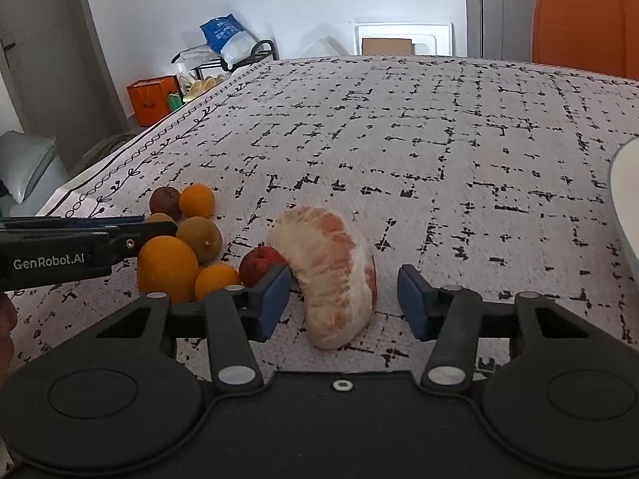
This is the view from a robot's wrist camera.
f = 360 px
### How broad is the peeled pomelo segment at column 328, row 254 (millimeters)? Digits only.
38

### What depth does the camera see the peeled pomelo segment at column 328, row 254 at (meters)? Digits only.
0.170

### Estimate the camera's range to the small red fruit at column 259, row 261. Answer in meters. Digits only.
0.170

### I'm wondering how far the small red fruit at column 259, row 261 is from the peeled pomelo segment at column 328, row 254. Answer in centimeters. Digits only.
3.4

